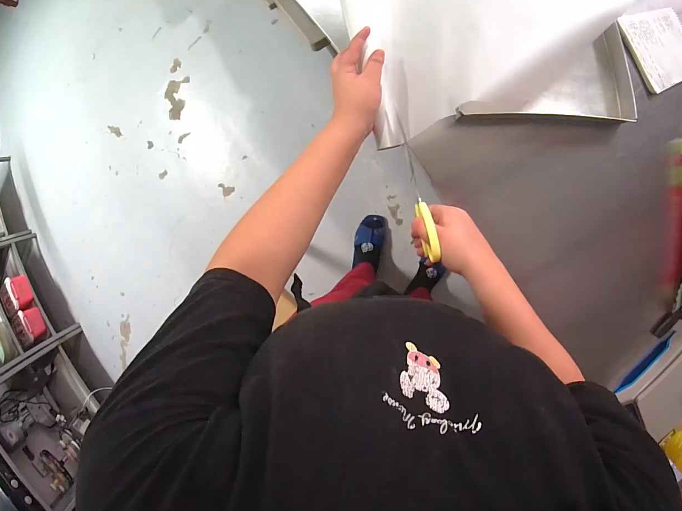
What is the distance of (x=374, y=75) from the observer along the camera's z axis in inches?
14.34

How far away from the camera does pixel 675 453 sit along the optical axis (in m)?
0.440

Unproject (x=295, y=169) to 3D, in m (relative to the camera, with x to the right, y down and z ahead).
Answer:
(-0.049, -0.090, 0.349)

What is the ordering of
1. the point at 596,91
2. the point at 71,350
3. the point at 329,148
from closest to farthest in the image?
the point at 329,148 < the point at 596,91 < the point at 71,350

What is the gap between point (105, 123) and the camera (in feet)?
4.743

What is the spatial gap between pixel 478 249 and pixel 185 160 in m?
1.390

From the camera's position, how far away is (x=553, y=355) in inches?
12.22

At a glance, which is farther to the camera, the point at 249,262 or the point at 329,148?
the point at 329,148

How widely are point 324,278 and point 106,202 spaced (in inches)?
49.58

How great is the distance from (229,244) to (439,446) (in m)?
0.255

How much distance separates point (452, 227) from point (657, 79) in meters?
0.534

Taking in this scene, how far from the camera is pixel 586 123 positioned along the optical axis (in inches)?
16.05

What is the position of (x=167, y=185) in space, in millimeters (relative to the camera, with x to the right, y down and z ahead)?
(-807, -326, 1400)

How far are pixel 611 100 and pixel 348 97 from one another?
0.443 meters

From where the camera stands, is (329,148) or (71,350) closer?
(329,148)

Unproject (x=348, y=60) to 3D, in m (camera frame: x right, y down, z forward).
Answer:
(0.004, -0.241, 0.370)

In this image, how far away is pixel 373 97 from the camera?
36.3 centimetres

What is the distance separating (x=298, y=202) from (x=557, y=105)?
1.366 ft

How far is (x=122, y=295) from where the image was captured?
1.548 meters

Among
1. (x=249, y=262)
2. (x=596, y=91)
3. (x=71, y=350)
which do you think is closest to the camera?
(x=249, y=262)

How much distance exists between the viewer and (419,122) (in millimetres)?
370

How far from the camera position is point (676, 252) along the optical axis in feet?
1.349
